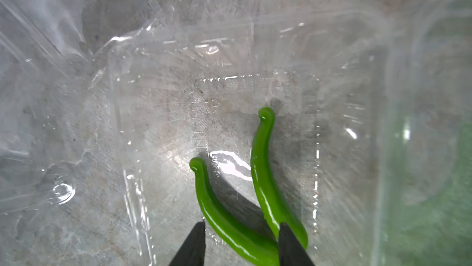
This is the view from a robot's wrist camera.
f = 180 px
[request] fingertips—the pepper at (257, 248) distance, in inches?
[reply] Close to 2.1 inches.
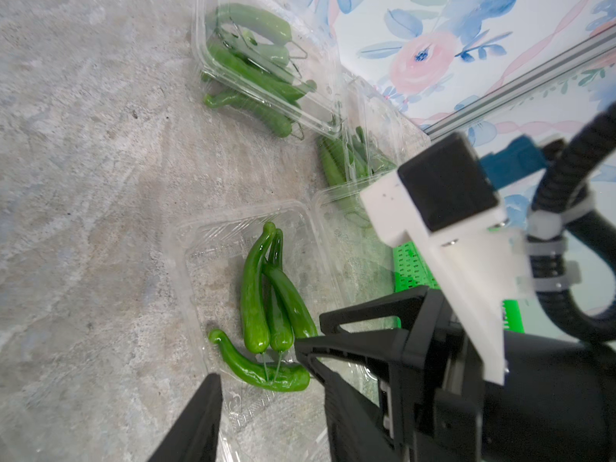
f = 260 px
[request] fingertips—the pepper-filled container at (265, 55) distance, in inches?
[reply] Close to 11.1 inches.
